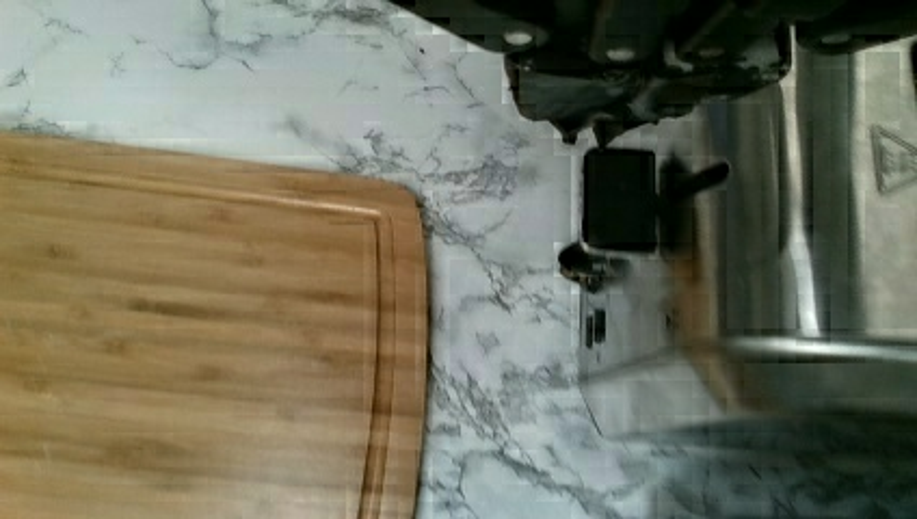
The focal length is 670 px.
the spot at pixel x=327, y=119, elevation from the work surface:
0.000 meters.
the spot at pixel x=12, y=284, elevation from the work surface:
0.017 meters.
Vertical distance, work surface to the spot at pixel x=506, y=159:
0.000 meters.
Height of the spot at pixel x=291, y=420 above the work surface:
0.017 meters.
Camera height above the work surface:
0.358 meters.
